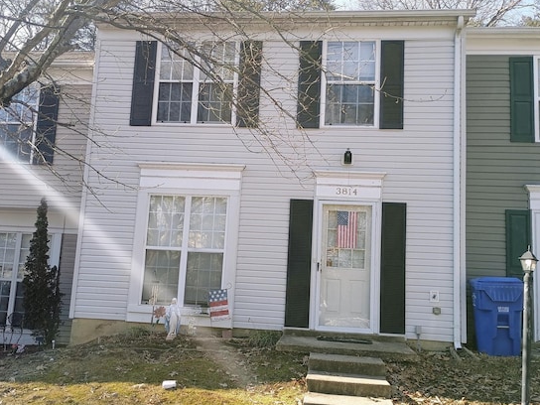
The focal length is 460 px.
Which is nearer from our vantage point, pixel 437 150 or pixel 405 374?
pixel 405 374

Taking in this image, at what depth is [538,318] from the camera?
7.65 meters

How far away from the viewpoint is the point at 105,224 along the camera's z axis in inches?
312

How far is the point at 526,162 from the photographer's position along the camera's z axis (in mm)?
7979

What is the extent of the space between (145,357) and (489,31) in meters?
7.78

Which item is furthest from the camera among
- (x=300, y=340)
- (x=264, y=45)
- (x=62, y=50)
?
(x=264, y=45)

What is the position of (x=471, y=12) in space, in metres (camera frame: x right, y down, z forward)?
(3.18, -3.01, 7.35)

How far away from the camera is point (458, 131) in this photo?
7.46 metres

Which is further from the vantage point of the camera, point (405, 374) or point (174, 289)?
point (174, 289)

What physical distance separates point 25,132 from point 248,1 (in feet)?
20.1

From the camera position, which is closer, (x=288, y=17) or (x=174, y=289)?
(x=288, y=17)

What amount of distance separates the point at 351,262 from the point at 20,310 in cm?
657

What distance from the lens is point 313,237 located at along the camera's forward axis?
753cm

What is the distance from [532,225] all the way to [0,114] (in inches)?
407

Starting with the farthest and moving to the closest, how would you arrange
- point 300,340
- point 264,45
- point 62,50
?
point 264,45, point 300,340, point 62,50

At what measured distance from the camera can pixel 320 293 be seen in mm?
7442

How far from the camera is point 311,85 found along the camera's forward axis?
778 centimetres

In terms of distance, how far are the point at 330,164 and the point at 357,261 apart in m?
1.67

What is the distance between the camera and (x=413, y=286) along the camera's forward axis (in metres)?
7.29

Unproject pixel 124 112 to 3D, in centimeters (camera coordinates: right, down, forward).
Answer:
(-260, -160, 819)

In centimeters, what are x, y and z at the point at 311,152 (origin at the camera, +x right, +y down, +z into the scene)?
(69, -84, 771)

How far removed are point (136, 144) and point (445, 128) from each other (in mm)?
5251

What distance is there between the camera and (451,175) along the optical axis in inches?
293
